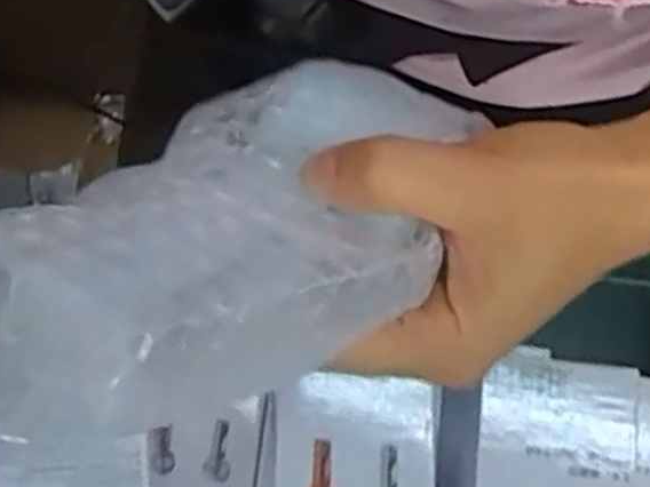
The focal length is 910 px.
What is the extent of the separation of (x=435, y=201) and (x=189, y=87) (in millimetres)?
512

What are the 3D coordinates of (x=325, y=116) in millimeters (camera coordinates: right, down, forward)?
(-1, -40, 281)

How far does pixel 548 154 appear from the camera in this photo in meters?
0.264

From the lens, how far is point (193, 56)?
2.434 feet

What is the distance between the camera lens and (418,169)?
0.820ft

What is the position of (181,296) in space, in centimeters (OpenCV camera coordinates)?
(-3.1, 1.1, 19.1)

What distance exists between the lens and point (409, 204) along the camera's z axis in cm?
25.2

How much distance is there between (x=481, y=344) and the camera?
0.276 m

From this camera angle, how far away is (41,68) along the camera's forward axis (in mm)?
1232

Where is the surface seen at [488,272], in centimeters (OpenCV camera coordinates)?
(4.5, 0.8, 26.6)

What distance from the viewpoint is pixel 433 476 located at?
16.50 inches

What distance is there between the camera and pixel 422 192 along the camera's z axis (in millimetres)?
252

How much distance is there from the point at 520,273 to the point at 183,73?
0.526 m

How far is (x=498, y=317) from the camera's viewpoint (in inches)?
10.75
